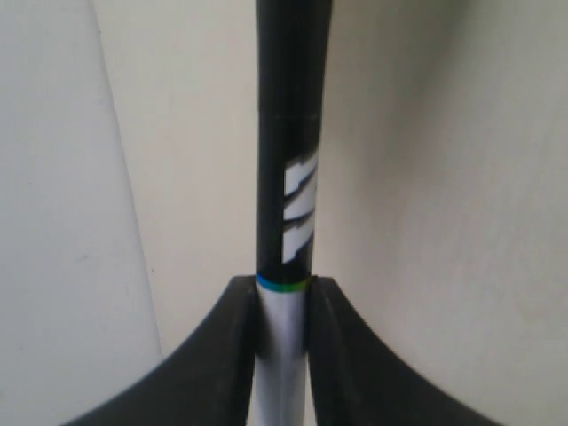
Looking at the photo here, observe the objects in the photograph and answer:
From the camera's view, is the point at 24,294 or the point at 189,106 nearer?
the point at 189,106

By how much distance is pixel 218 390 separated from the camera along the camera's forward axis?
67 millimetres

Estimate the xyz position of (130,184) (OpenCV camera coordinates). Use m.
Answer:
(-0.112, -0.007, 0.326)

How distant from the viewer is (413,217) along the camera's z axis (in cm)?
13.5

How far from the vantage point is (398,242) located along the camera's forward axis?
0.467ft

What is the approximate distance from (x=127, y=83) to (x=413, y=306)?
8.52 inches

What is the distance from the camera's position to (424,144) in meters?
0.124

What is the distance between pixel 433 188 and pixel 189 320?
0.795 ft

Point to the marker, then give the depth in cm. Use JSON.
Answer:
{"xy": [290, 177], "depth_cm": 9.2}

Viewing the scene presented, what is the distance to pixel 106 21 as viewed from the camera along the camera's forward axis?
26.8 centimetres

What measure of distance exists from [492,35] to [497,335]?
81 mm

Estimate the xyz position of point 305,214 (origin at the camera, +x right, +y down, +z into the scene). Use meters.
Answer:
(0.005, 0.005, 0.097)

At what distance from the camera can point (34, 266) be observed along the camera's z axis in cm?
30.7

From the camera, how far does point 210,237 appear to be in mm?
250

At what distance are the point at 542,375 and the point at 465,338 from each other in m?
0.022

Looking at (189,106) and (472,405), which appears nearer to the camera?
(472,405)

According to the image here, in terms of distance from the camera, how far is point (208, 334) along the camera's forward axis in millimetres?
86

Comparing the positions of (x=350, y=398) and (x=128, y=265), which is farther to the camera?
(x=128, y=265)
